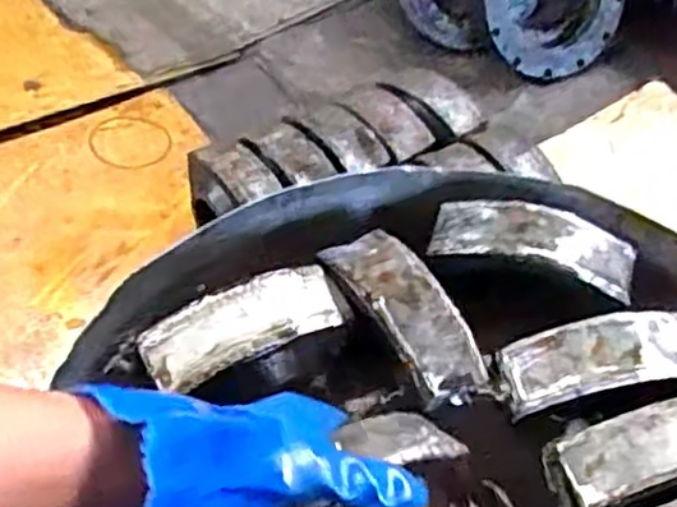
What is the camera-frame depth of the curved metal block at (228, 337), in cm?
63.6
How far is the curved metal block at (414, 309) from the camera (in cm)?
65.8
